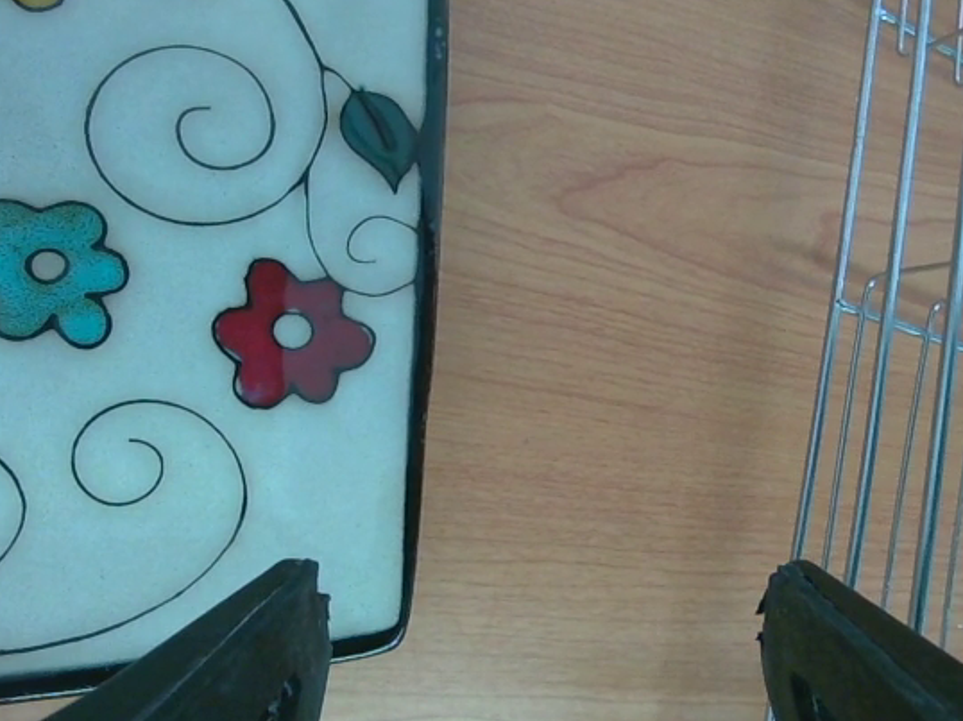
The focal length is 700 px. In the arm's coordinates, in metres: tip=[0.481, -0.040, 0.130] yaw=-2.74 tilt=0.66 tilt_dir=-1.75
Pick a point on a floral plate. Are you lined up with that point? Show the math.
Floral plate: pixel (210, 97)
Where the gripper would land if lowered vertically: (404, 521)
Gap right in the picture ≈ -0.052 m
Gap up in the picture ≈ 0.109 m
Picture right, in the arm's axes = (cos(yaw), sin(yaw)) = (cos(-2.74), sin(-2.74)) = (-0.920, -0.391)
Picture up, in the arm's axes = (-sin(yaw), cos(yaw)) = (0.391, -0.920)
Move = gap right · picture right + gap up · picture up = -0.052 · (-0.920, -0.391) + 0.109 · (0.391, -0.920) = (0.090, -0.080) m
Goal = tip + move = (0.481, -0.040) + (0.090, -0.080) = (0.571, -0.120) m
Distance to move = √(0.090² + (-0.080)²) = 0.120 m
Lined up (within 0.02 m)? 0.120 ≥ 0.02, so no
